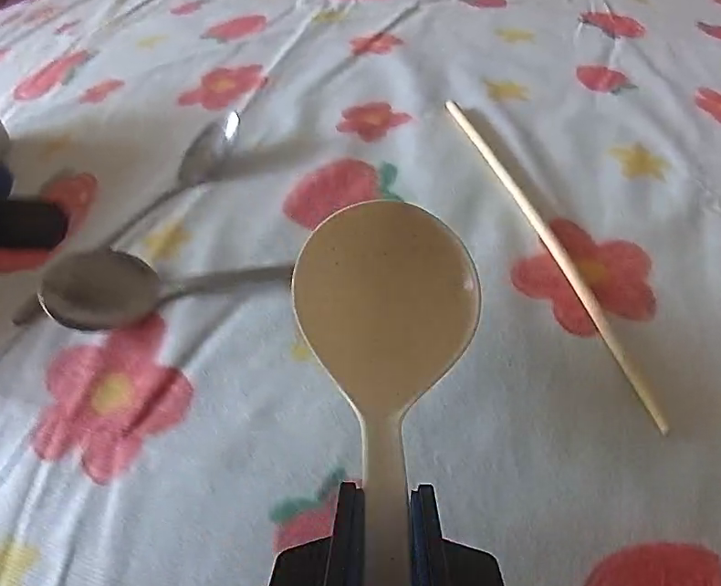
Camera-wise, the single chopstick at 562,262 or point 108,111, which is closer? the single chopstick at 562,262
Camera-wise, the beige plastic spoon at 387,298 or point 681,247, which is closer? the beige plastic spoon at 387,298
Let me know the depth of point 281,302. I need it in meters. 0.204 meters
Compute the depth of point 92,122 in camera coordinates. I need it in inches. 12.8 inches
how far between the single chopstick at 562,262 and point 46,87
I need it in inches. 16.4 inches
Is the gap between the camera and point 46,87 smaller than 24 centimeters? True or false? false
